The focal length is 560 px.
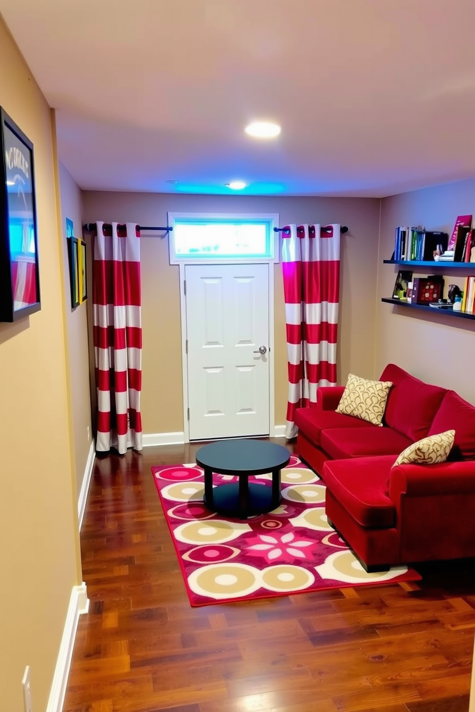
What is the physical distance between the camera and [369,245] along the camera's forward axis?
226 inches

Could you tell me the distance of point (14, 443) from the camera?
1604 millimetres

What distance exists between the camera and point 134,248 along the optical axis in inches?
201

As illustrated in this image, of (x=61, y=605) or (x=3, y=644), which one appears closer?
(x=3, y=644)

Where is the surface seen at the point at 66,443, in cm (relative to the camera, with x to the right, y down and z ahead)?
(-82, 42, 267)

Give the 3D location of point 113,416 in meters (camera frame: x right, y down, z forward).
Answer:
(-1.20, 0.58, 5.36)

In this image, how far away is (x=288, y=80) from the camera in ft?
6.52

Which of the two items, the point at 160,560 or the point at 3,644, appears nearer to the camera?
the point at 3,644

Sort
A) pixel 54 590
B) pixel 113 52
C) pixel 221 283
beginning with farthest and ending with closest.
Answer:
pixel 221 283
pixel 54 590
pixel 113 52

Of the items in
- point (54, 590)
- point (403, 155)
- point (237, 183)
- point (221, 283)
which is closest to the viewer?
point (54, 590)

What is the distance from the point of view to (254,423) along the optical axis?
5781mm

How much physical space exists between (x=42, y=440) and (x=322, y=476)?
3.09m

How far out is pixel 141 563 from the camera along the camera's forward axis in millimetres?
3365

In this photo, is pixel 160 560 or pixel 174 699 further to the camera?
pixel 160 560

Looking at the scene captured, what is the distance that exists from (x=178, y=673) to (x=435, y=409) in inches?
102

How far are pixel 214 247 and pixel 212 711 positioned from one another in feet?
13.6

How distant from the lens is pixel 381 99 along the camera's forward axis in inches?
87.3

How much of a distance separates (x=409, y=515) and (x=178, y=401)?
2941 mm

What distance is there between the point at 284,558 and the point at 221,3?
2.94 m

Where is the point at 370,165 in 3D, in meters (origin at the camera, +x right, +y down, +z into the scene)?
(0.89, -1.26, 3.70)

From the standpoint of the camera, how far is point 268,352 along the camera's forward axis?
5.70 metres

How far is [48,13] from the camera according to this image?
4.92 feet

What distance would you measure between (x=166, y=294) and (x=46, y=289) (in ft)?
10.3
